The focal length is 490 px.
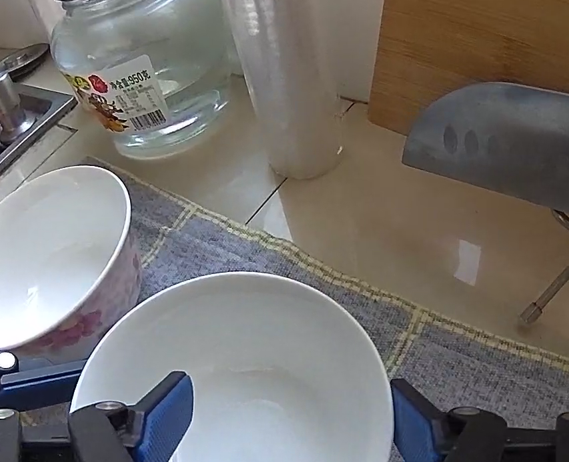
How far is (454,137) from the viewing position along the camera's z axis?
0.191 meters

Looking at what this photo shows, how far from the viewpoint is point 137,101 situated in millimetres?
293

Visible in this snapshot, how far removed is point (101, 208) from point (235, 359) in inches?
4.90

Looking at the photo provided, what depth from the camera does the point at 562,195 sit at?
16.8 centimetres

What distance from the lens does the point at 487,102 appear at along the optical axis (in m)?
0.172

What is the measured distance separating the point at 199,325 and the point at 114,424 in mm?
78

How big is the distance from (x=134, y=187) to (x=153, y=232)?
4.8 cm

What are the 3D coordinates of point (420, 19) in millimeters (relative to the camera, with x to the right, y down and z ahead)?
(55, -87, 184)

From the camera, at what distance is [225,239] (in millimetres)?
265

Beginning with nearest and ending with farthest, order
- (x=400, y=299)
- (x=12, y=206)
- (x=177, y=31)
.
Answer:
(x=400, y=299), (x=12, y=206), (x=177, y=31)

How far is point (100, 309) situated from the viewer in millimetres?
201

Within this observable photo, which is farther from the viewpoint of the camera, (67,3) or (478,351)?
(67,3)

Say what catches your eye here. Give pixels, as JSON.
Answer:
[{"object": "glass jar", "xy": [139, 60]}]

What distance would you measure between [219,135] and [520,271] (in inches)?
8.33

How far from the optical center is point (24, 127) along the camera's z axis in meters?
0.414

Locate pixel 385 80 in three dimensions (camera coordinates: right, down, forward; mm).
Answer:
(44, -66, 207)

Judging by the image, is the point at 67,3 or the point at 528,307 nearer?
the point at 528,307

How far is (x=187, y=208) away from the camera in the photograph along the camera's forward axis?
288 millimetres
